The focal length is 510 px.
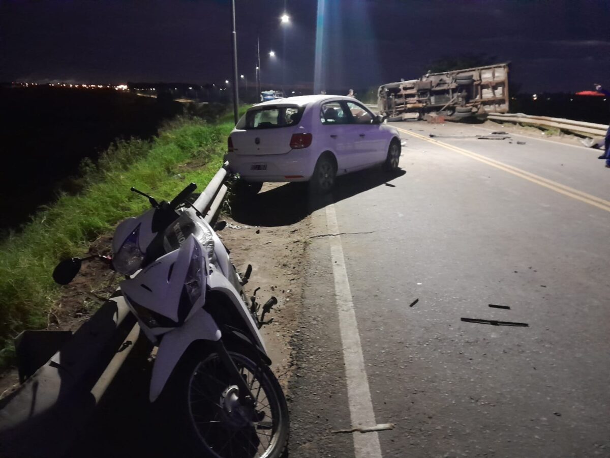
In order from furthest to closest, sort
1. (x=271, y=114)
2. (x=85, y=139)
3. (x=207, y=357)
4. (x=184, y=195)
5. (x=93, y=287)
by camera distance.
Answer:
(x=85, y=139) → (x=271, y=114) → (x=93, y=287) → (x=184, y=195) → (x=207, y=357)

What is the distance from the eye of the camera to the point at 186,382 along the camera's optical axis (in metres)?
2.69

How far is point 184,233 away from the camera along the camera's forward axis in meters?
3.14

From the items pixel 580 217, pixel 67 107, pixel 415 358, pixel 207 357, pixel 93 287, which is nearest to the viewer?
pixel 207 357

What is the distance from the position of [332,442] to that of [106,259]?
1.70 meters

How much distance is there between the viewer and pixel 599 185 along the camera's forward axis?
9.63m

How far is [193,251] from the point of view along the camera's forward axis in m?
2.84

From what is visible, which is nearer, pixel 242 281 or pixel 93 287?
pixel 242 281

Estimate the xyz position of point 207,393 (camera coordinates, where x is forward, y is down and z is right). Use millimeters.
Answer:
(2875, 925, -552)

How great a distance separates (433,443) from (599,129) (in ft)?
54.4

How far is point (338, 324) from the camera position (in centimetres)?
450

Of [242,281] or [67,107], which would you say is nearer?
[242,281]

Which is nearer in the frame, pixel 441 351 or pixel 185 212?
pixel 185 212

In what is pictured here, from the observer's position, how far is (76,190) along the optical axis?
43.1ft

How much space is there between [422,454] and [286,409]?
32.1 inches

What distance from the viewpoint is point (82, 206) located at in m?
8.72

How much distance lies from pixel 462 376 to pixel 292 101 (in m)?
6.78

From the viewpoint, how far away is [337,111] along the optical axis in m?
10.0

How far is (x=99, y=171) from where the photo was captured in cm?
1509

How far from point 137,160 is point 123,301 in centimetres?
1266

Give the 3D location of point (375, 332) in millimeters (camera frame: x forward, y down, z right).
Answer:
(4336, 880, 599)

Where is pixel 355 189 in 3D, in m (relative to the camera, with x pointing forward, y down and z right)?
(10.36, -0.80, 1.03)

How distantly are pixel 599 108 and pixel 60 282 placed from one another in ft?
168
